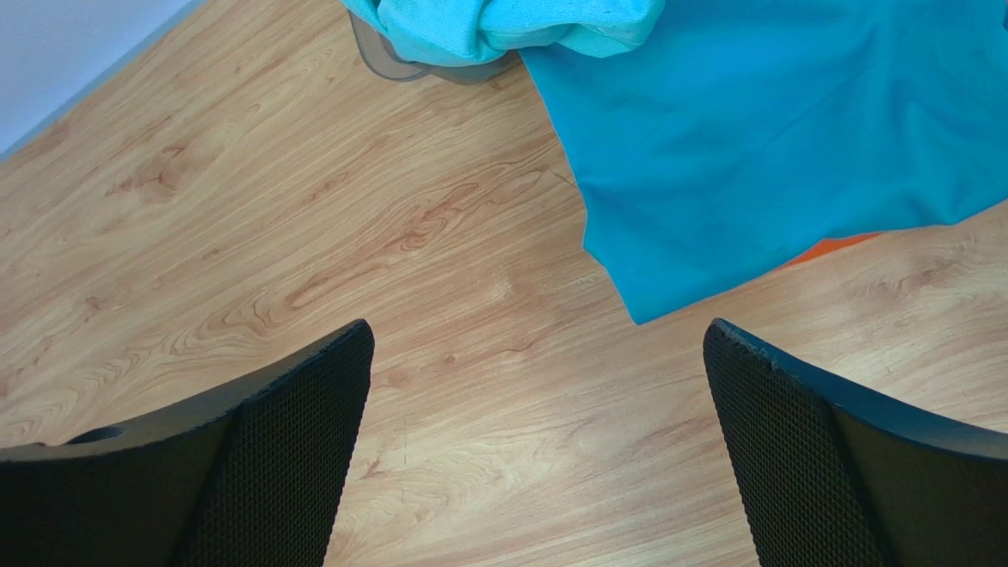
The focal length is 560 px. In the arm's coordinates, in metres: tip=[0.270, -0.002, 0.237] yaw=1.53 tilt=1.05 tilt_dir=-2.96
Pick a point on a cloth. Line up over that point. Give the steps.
Cloth: at (827, 107)
Going straight down, the gripper lands at: (677, 323)
Offset right in the image ~ 0.090 m
Offset up in the image ~ 0.108 m
Image right, in the arm's axes = (cos(yaw), sin(yaw)) = (cos(1.53), sin(1.53)) = (0.041, 0.999)
Image up, in the arm's axes = (-sin(yaw), cos(yaw)) = (-0.999, 0.041)
Move = offset right * image right + offset up * image up = 0.090 * (0.041, 0.999) + 0.108 * (-0.999, 0.041) = (-0.104, 0.094) m
Goal = tip + move = (0.270, -0.002) + (-0.104, 0.094) = (0.166, 0.092) m
Length of the move = sqrt((-0.104)**2 + 0.094**2) = 0.140 m
Lined up already (within 0.02 m)? 0.140 >= 0.02, so no
